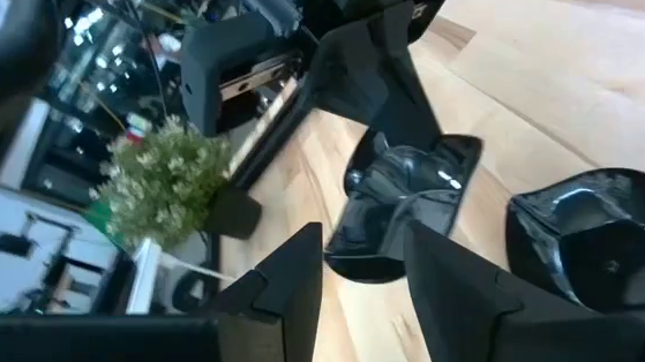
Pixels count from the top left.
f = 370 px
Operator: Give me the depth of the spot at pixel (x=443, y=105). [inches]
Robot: 13.6
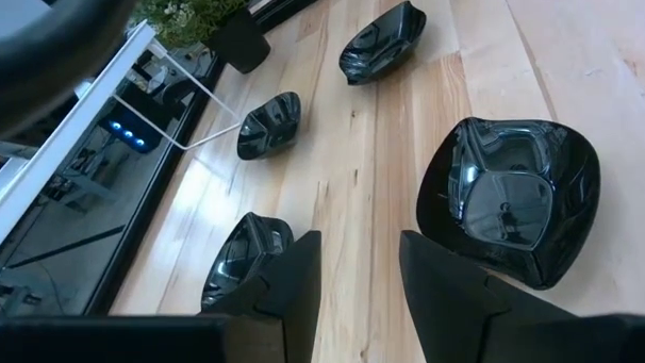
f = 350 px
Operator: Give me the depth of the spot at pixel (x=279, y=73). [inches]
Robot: 18.6
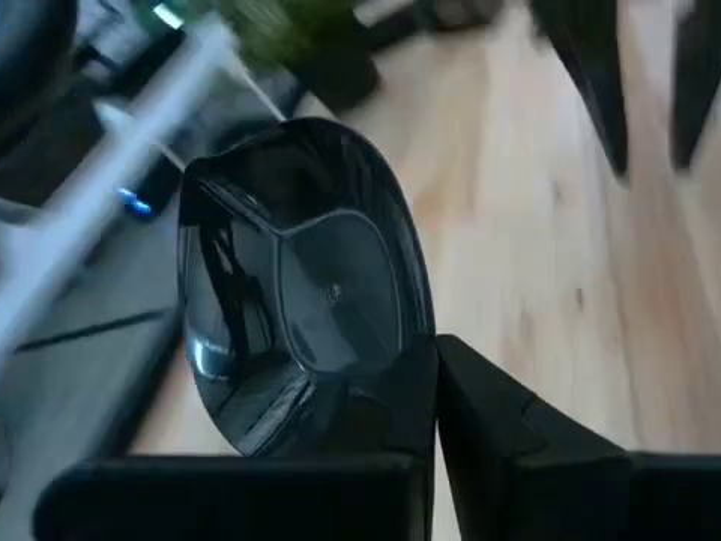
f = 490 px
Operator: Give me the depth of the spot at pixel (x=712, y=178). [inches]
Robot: 8.6
